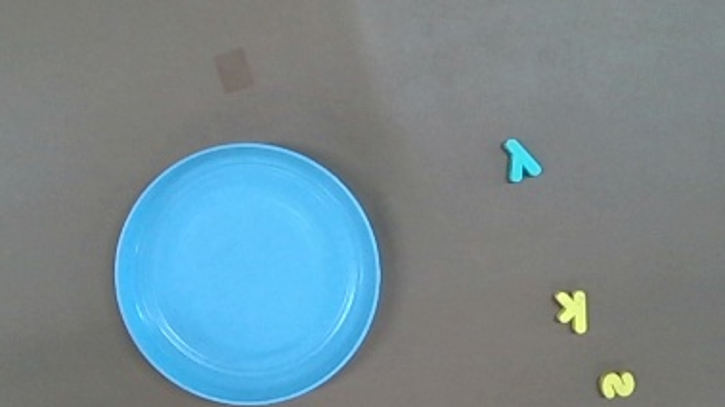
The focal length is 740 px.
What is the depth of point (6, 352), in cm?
58.6
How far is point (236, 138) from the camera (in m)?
0.567
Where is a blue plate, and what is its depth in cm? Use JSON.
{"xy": [247, 272], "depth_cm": 57.2}
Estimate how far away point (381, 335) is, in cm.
58.2
